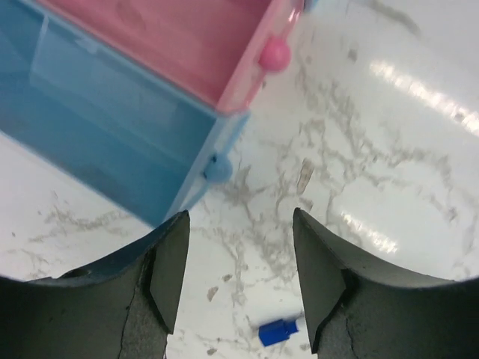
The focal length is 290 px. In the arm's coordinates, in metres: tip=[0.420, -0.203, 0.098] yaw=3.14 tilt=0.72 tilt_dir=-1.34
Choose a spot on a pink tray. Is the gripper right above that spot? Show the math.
Pink tray: pixel (203, 44)
Spot straight below the gripper: (261, 188)
Gap right in the image ≈ -0.038 m
Gap up in the image ≈ 0.101 m
Image right, in the arm's axes = (cos(yaw), sin(yaw)) = (cos(3.14), sin(3.14)) = (-1.000, 0.002)
Image up, in the arm's axes = (-sin(yaw), cos(yaw)) = (-0.002, -1.000)
Move = gap right * image right + gap up * image up = -0.038 * (-1.000, 0.002) + 0.101 * (-0.002, -1.000) = (0.038, -0.101) m
New position = tip + move = (0.420, -0.203) + (0.038, -0.101) = (0.458, -0.304) m
Length of the move = sqrt(0.038^2 + (-0.101)^2) = 0.108 m
Lined up (within 0.02 m)? 0.108 >= 0.02, so no
